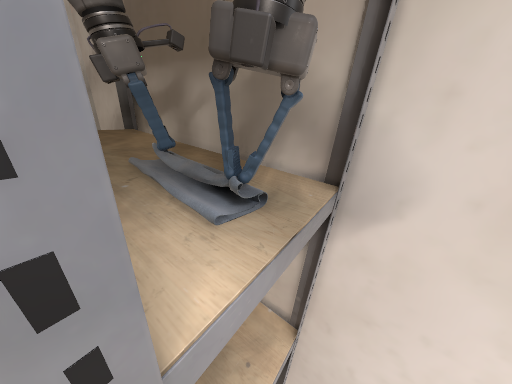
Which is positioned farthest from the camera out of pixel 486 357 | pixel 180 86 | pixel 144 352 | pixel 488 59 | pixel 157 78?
pixel 157 78

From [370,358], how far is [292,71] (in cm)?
63.6

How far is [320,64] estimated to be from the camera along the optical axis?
0.337 metres

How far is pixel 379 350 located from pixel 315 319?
15.0 centimetres

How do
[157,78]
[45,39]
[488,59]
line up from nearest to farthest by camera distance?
[45,39]
[488,59]
[157,78]

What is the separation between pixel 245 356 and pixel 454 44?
72.6 cm

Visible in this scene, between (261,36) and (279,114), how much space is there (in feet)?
0.226

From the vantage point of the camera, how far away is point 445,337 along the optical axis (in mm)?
342

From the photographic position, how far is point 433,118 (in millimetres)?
271

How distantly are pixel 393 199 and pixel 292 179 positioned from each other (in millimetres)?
181

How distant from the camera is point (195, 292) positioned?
0.448 ft

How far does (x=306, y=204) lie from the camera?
28.2cm

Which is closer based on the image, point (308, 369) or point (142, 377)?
point (142, 377)

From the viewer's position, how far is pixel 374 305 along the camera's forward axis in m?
0.406

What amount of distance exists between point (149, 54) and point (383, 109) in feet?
2.414

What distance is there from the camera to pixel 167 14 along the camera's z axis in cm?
52.7

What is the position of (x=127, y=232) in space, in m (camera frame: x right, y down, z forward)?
(-0.132, 0.042, 0.191)

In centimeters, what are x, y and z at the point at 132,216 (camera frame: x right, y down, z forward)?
(-14.5, 2.9, 21.7)

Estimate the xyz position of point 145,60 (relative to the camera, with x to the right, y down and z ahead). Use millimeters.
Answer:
(-389, -463, 652)

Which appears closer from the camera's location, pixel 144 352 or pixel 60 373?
pixel 60 373

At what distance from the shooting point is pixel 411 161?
0.299 m

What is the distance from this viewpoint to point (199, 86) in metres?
0.532

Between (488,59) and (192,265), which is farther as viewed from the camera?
(488,59)
